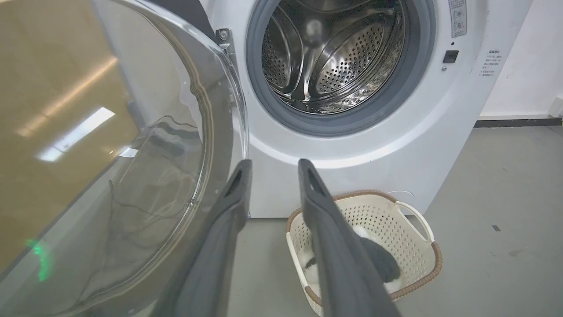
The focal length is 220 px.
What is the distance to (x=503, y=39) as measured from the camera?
333mm

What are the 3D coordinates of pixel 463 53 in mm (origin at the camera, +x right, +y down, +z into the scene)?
(329, -181, 367)

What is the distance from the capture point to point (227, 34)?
36.6 cm

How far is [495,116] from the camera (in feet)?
3.147

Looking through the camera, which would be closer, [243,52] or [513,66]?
[243,52]

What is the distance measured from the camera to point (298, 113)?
1.542ft

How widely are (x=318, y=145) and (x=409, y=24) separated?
0.935 feet

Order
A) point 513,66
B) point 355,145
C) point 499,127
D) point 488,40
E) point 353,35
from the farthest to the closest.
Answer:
point 499,127, point 513,66, point 353,35, point 355,145, point 488,40

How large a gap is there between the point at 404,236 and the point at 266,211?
1.187 ft

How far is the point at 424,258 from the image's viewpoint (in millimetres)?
445

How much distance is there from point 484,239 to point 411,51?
58.1 centimetres

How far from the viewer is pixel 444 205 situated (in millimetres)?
680

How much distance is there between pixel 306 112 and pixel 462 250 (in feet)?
1.863

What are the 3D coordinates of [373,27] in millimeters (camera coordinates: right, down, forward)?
(292, -394, 654)

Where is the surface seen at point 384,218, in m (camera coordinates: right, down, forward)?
(0.274, 0.169, 0.559)

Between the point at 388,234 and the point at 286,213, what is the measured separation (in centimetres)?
27.7

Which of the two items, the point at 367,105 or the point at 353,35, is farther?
the point at 353,35

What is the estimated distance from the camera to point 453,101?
407 millimetres

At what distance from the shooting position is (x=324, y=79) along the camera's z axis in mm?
777

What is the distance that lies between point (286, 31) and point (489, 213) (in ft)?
2.821

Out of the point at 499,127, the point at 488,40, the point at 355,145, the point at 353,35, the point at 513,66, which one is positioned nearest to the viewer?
the point at 488,40

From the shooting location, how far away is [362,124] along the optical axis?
46.7cm

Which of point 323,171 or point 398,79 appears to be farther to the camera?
point 323,171
